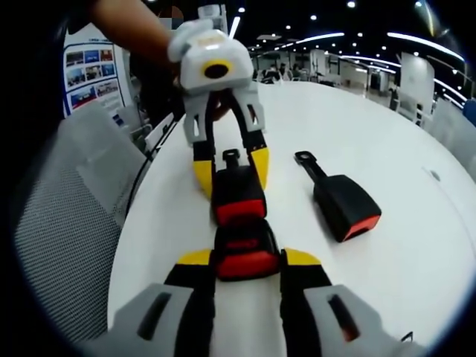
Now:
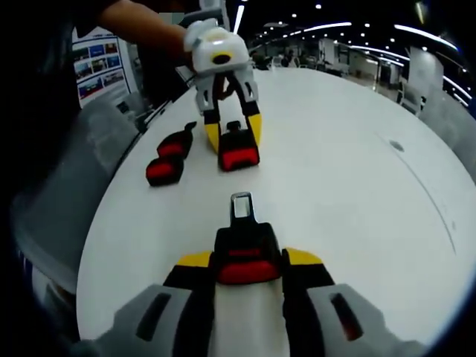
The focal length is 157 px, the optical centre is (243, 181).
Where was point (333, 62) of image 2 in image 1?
[325, 73]
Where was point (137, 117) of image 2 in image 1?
[132, 132]
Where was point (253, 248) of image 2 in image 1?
on the gripper
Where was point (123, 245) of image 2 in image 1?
out of view
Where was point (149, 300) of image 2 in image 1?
on the gripper
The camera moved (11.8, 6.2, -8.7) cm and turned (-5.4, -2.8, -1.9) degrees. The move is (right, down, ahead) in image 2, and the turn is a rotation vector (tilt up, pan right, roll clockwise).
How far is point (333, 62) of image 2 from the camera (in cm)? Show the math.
In image 1: (325, 73)
Lens distortion: too large to triangulate
Depth by eye ≈ 354.0 cm
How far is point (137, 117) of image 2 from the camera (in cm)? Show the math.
In image 1: (132, 132)
Lens distortion: too large to triangulate
Depth by eye ≈ 138.3 cm
